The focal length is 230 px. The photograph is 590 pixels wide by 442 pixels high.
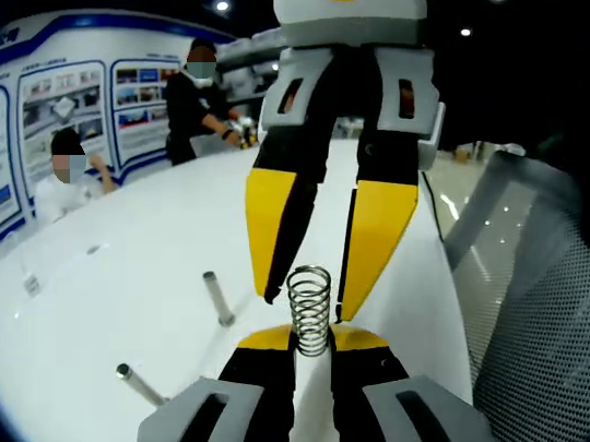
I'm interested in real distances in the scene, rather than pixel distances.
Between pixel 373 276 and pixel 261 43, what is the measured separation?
9.200 feet

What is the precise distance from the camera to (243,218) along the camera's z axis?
0.422 meters

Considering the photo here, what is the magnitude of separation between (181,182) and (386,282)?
2.484 ft

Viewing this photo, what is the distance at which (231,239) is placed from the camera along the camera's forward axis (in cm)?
35.2

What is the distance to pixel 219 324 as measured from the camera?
199 mm

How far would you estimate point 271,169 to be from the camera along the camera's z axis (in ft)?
0.275

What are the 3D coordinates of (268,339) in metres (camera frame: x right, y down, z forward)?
(-0.011, 0.049, 0.086)

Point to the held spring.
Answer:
(309, 310)

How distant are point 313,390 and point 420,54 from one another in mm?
219

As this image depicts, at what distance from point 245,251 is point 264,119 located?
0.247 m

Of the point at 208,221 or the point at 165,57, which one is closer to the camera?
the point at 208,221

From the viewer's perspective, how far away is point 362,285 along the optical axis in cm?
6.7

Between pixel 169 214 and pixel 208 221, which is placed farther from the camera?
pixel 169 214

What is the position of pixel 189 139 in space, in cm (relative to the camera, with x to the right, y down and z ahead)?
(-67.1, -51.2, 129.2)

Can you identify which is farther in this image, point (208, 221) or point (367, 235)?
point (208, 221)

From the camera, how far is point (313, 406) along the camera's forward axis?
0.123 metres

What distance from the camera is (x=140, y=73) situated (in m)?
1.612

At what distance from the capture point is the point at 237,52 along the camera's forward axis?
2130 millimetres
